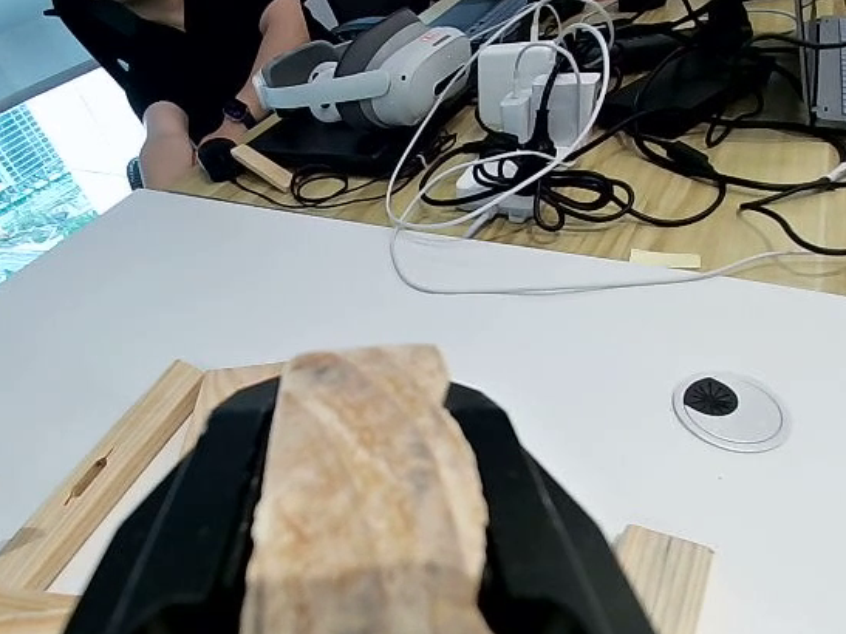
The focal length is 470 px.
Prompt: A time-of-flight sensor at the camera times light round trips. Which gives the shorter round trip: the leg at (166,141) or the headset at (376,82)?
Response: the headset

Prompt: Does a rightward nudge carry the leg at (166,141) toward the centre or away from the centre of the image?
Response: toward the centre

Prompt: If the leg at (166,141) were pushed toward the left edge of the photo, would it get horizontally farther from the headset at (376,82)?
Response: yes

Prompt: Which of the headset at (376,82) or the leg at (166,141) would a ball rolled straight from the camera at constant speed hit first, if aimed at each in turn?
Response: the headset

